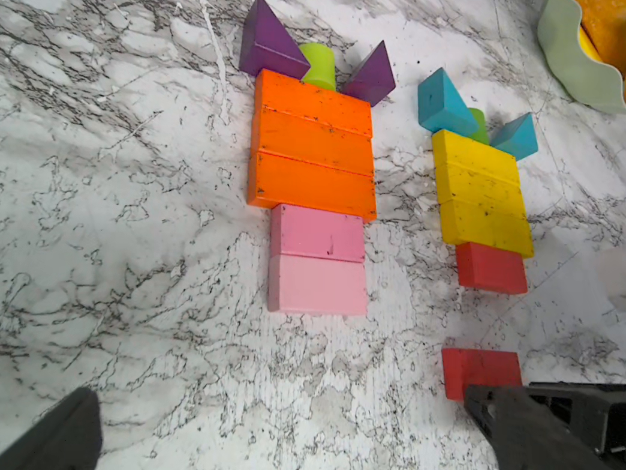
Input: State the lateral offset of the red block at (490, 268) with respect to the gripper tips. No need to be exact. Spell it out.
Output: right: six inches
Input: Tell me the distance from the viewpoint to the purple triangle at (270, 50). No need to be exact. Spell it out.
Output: ten inches
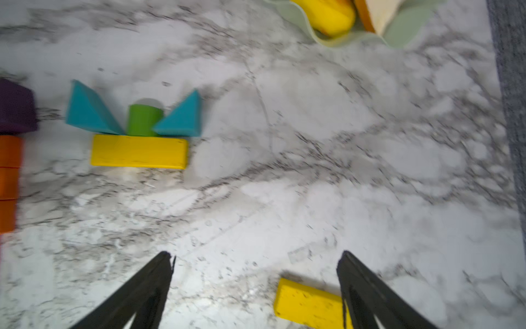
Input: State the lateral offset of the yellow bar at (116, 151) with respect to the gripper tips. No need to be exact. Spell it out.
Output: left: six inches
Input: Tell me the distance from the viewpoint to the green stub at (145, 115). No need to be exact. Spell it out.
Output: eight inches
